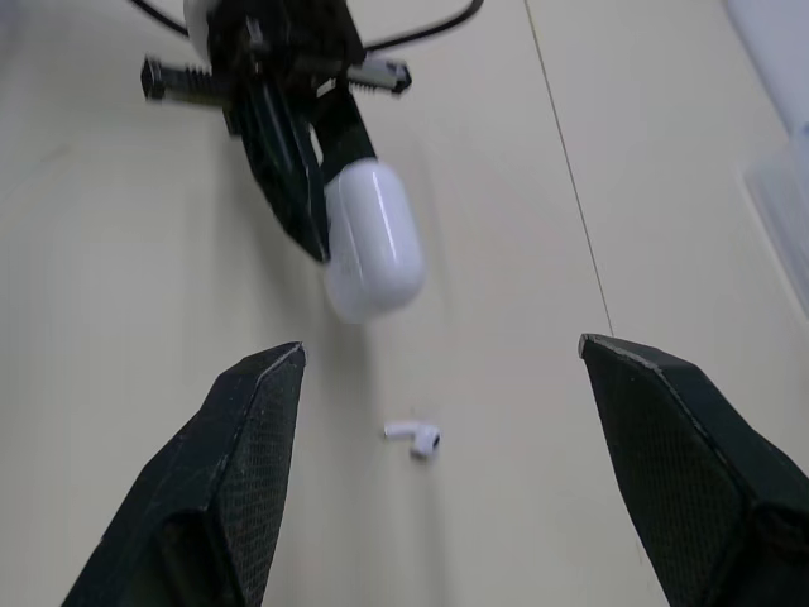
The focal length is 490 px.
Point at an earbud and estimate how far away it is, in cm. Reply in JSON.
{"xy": [415, 438], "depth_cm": 25.0}
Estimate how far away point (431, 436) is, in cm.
25.1
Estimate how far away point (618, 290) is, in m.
0.363
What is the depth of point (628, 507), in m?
0.083
